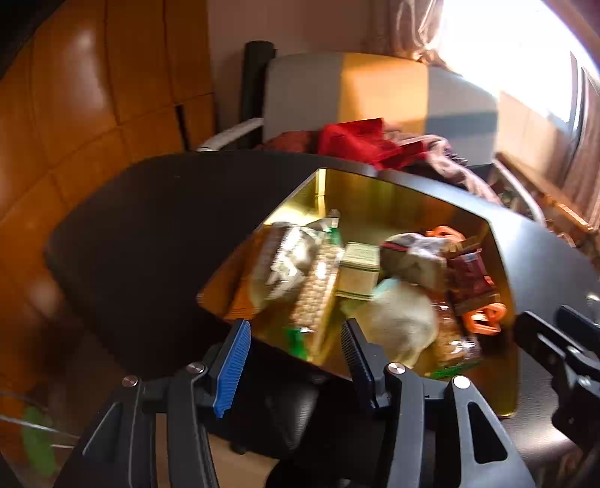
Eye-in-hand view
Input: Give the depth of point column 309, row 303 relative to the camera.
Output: about 0.155 m
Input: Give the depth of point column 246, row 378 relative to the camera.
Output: about 0.181 m
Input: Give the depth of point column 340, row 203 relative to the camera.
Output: about 0.354 m
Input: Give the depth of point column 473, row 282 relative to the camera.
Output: about 0.141 m
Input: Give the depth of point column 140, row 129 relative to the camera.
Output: about 0.789 m
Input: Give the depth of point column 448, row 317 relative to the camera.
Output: about 0.166 m
